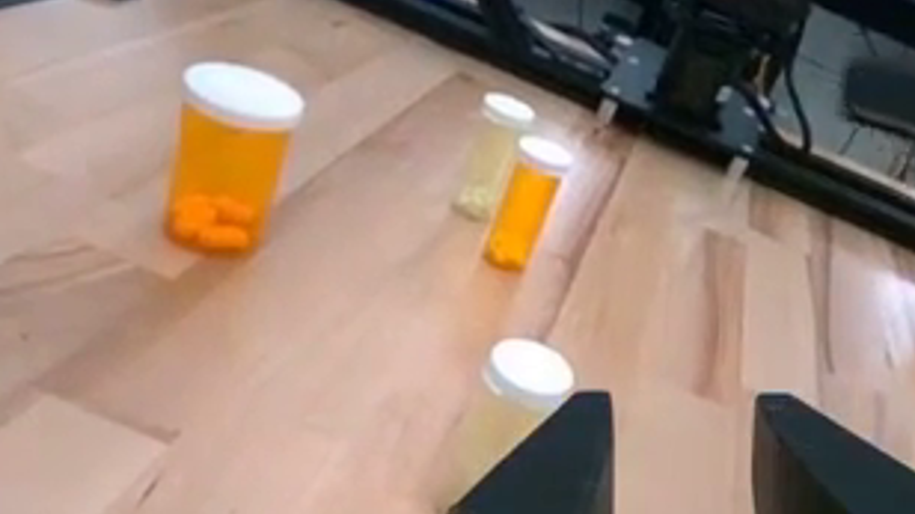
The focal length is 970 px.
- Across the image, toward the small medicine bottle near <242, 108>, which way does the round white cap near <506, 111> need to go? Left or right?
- Left
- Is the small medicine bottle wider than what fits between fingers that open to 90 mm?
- No
